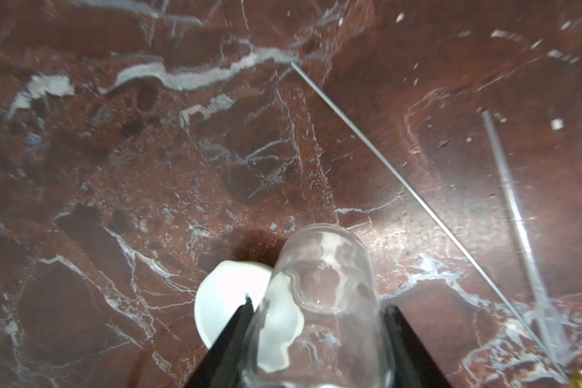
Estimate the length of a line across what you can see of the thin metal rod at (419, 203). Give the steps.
Physical size: about 23.6 cm
Edge pixels: (299, 66), (565, 371)
Apparent size = sqrt((565 - 299)^2 + (371 - 66)^2) = 405 px
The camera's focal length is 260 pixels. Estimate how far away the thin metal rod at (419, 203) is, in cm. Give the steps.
Depth = focal length * physical size / apparent size = 260 * 23.6 / 405 = 15.2 cm
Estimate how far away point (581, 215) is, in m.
0.145
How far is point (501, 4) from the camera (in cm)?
13.2
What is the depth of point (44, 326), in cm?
20.3
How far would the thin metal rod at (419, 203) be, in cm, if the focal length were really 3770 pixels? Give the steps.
Depth = focal length * physical size / apparent size = 3770 * 23.6 / 405 = 219.7 cm
